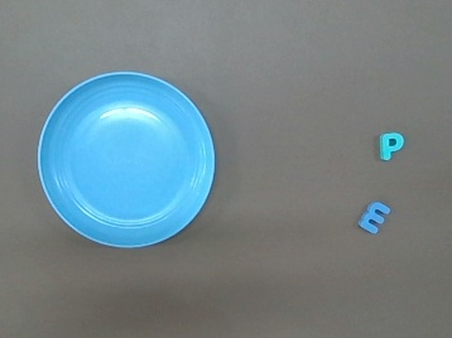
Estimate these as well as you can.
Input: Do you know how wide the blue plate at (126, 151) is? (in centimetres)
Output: 19.7
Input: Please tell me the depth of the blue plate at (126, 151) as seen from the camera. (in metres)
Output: 0.567
